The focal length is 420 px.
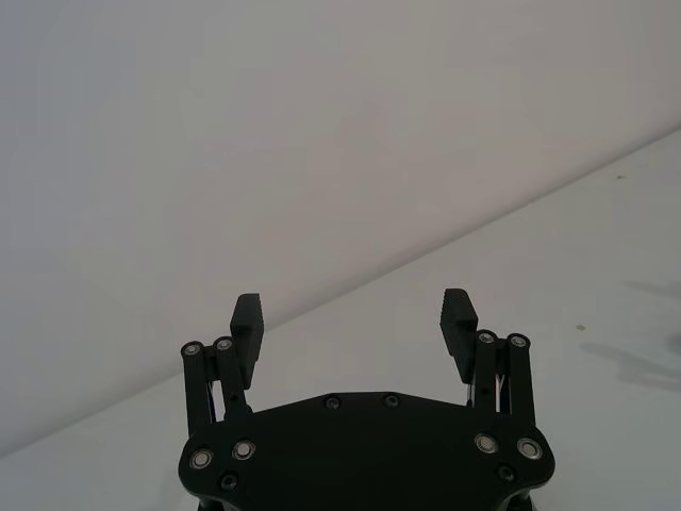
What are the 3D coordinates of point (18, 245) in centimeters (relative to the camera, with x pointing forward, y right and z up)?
(27.4, -21.3, 0.8)

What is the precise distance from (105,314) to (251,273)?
0.382 ft

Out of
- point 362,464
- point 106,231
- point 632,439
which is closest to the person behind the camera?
point 362,464

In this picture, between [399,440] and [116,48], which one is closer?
[399,440]

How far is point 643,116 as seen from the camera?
1.794 ft

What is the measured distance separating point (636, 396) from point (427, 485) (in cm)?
21.5

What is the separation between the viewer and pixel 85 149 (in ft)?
0.90

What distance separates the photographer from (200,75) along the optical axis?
28.8 centimetres

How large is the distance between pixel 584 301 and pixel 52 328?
0.39 metres

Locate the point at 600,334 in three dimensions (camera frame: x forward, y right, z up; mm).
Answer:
(279, 176, -52)

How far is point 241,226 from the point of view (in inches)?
13.58

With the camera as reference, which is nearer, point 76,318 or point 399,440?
point 399,440

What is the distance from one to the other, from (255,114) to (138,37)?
0.09 m

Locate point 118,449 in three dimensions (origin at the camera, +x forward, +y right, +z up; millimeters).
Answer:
(273, -146, -127)

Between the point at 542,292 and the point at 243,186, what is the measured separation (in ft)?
0.81

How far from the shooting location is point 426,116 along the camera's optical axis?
1.285ft

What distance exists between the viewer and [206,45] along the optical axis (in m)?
0.28

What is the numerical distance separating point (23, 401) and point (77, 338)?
0.06m

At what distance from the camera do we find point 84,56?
254 millimetres

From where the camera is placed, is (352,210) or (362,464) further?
(352,210)

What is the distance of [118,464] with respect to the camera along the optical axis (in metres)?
0.26

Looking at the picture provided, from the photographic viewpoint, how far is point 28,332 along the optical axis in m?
0.30

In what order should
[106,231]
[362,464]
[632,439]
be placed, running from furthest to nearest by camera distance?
1. [106,231]
2. [632,439]
3. [362,464]
